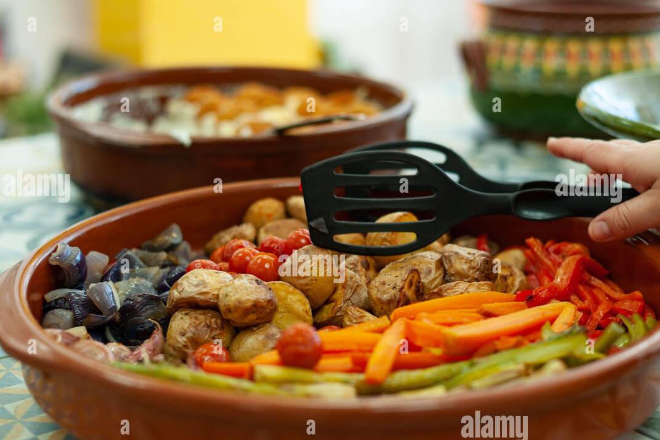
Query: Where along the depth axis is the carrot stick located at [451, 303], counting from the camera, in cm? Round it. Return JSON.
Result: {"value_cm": 83}
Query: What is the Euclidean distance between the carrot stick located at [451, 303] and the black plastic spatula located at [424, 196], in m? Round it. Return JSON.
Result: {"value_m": 0.08}
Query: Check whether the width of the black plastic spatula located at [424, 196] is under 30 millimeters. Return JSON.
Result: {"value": false}
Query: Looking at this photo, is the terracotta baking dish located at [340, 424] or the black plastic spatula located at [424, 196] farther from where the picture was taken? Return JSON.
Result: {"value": "black plastic spatula"}
